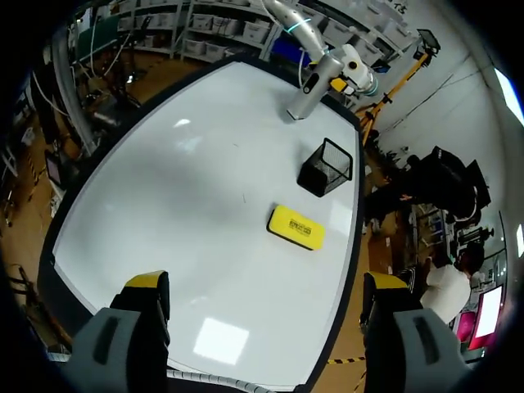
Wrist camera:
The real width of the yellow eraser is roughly 5.1cm.
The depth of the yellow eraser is 30.0cm.
